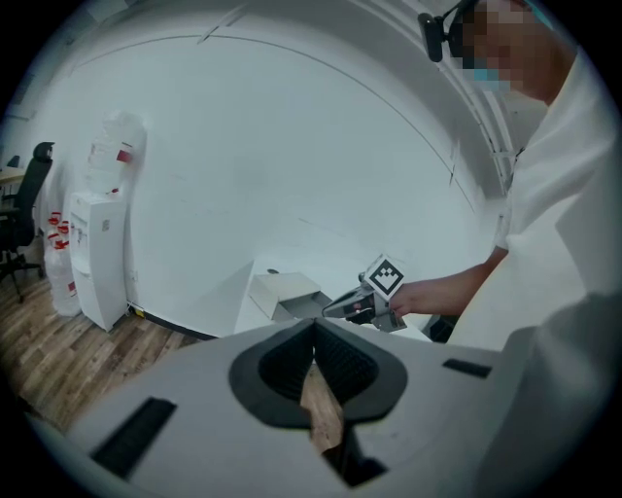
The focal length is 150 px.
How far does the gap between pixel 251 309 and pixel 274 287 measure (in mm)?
100

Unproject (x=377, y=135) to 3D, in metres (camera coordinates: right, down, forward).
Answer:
(0.445, -0.767, 0.809)

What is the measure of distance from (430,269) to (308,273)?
1.229m

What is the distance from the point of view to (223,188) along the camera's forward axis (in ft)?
2.239

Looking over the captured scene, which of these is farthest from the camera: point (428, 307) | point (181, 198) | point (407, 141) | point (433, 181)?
point (433, 181)

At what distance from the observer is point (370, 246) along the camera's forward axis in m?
0.973

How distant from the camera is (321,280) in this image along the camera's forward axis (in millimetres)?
876

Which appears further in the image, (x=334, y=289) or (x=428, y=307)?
(x=334, y=289)

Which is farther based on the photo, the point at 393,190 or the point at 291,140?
the point at 393,190

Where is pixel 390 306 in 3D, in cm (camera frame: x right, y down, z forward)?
(15.5, 11.8, 26.1)

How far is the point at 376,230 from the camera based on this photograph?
0.956 m

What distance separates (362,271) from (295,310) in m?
0.666

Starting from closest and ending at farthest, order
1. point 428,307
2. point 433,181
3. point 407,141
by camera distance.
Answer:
point 428,307 → point 407,141 → point 433,181

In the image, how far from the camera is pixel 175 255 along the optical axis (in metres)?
0.677

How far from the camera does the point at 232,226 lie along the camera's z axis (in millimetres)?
739

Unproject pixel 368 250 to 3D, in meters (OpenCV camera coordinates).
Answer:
(0.391, 0.018, 0.977)

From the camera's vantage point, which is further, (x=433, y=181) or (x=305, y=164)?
(x=433, y=181)

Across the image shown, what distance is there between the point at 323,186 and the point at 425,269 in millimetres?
1226

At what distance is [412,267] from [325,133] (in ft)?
4.055

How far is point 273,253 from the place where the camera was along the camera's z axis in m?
0.825

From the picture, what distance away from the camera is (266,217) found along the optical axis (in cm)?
77.4

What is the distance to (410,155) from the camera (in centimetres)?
89.7

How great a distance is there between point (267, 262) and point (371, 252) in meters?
0.694
